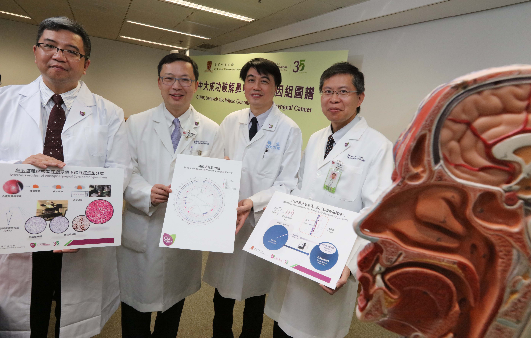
**Question:** How far back from the lens is the man in white lab coat near [258, 187]?
**Answer:** Roughly 1380 mm.

**Question:** Is it the case that the spot at [381, 263] lies farther from the camera than the id badge on lanyard? Return a boolean.
**Answer:** False

**Question:** distance camera the eyeglasses near [65, 52]
**Answer:** Close to 1045 mm.

**Question:** If I'm looking through this camera, how far away is the white lab coat near [146, 221]?
**Answer:** Around 1228 mm.

**Question:** Which has the larger depth value, the spot at [431, 138] or the spot at [144, 271]?
**Answer:** The spot at [144, 271] is farther.

**Question:** In this picture, how far from the camera is the spot at [150, 171]?
**Answer:** It's 1256 mm away.

